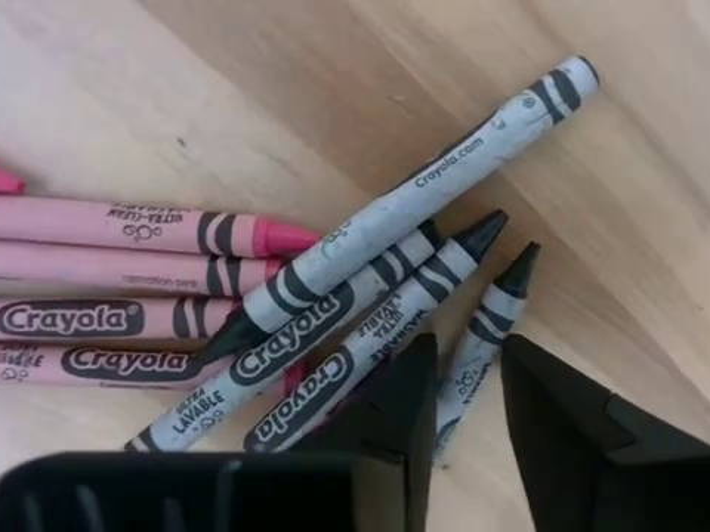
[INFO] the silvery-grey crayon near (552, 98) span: 8.8 cm
